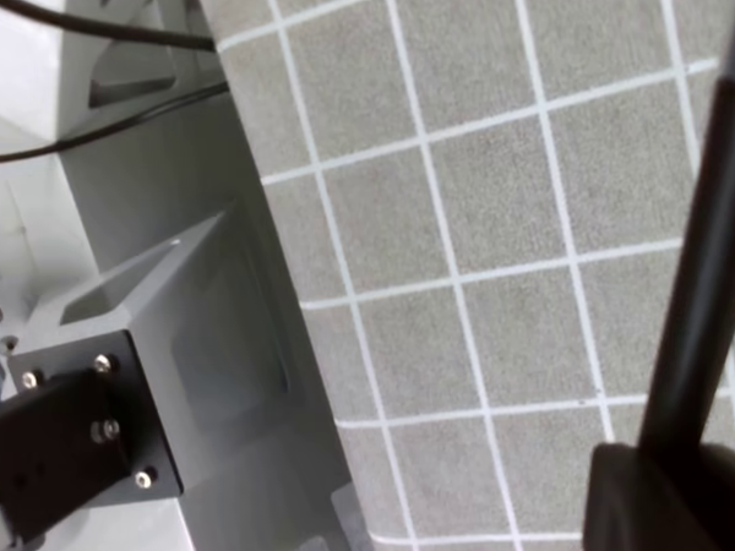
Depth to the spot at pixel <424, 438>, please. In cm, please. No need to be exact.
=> Approx. 27 centimeters.
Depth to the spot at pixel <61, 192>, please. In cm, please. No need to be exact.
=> Approx. 44 centimeters.
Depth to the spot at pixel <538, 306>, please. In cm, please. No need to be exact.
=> Approx. 24 centimeters.
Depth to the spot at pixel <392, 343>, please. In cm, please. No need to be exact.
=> Approx. 26 centimeters.
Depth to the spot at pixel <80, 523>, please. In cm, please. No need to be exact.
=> Approx. 47 centimeters.
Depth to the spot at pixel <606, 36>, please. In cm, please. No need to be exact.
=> Approx. 21 centimeters.
